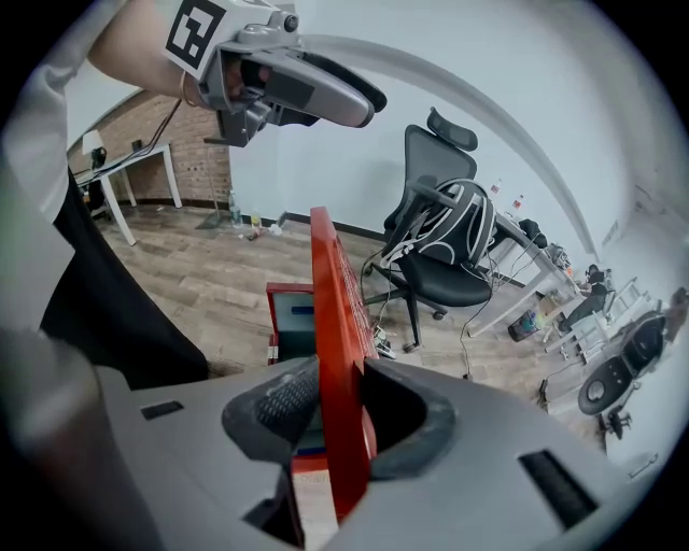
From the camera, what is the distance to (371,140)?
0.967 metres

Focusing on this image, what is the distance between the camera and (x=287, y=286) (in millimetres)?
335

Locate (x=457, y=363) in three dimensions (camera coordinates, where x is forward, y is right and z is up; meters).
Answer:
(0.841, 0.726, -0.536)

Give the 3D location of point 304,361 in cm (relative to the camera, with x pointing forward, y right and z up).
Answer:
(9.8, -2.5, -5.3)

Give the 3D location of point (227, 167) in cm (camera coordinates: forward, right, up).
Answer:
(112.5, -104.2, 101.5)

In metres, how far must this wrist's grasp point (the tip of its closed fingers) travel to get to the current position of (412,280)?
0.549

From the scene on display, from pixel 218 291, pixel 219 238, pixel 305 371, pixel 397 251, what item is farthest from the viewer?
pixel 219 238

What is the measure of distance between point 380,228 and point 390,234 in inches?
28.08

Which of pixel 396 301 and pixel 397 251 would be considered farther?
pixel 396 301

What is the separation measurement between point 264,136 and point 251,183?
370 millimetres

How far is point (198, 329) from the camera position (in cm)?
65.5

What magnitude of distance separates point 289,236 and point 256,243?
0.900 feet

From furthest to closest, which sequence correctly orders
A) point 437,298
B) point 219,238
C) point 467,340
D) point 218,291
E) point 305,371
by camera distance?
point 219,238
point 467,340
point 218,291
point 437,298
point 305,371

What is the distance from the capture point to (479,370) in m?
0.819

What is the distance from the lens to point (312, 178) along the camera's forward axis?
1196 millimetres

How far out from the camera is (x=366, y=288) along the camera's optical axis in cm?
112.1

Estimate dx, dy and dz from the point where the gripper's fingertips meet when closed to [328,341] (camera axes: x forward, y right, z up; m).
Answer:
(0.006, -0.003, 0.008)

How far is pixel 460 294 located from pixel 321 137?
1332 millimetres

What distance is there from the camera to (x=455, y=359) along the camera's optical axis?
0.856m

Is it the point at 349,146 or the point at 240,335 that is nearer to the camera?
the point at 240,335

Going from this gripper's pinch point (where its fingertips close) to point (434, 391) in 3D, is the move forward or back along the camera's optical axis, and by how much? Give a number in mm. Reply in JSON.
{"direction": "back", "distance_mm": 48}

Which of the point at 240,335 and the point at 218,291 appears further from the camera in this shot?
the point at 218,291

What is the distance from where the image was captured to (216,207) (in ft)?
3.717

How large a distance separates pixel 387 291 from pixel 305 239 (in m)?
0.781

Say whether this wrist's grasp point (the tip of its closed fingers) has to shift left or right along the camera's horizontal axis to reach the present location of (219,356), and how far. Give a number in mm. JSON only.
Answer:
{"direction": "left", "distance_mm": 567}

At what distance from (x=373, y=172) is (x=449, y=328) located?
131.1cm

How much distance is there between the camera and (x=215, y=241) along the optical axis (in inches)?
42.79
